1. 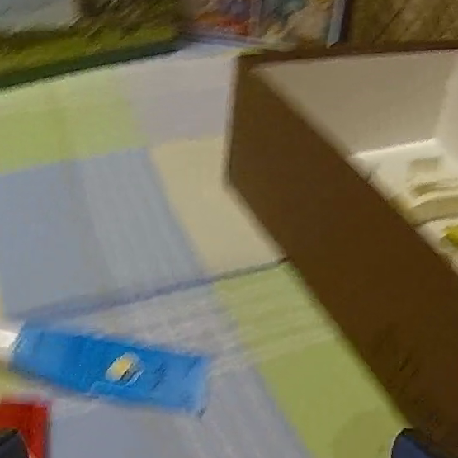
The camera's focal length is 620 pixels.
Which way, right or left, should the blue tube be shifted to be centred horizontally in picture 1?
right

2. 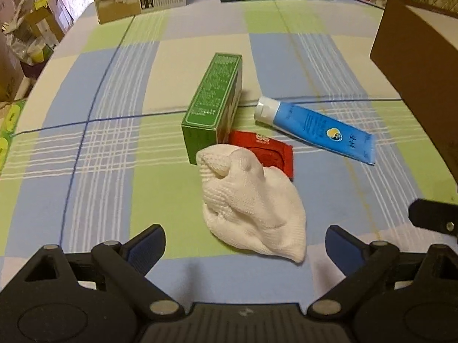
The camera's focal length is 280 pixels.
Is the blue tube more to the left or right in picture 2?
right

